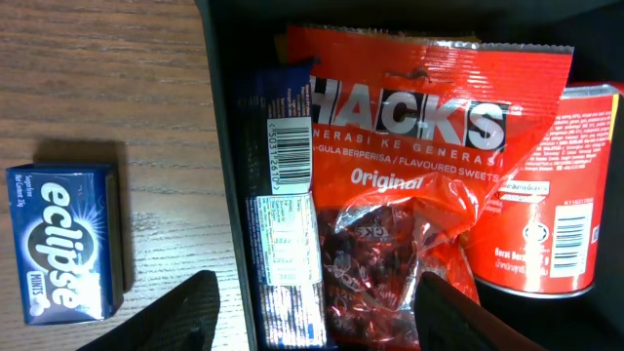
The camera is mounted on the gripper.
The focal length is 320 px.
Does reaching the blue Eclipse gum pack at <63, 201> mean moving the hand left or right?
Left, judging by the image.
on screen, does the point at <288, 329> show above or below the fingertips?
In the photo, the point at <288, 329> is below the fingertips.
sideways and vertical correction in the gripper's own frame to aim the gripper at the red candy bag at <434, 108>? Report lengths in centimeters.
Move 5.1 centimeters to the right and 3.9 centimeters up.
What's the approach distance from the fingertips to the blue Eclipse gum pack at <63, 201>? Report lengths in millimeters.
Approx. 53 millimeters.
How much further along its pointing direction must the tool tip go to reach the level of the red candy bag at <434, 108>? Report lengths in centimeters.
I'd say 6.0 centimeters.
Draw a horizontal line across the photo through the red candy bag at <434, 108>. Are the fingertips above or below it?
In the photo, the fingertips are below the red candy bag at <434, 108>.
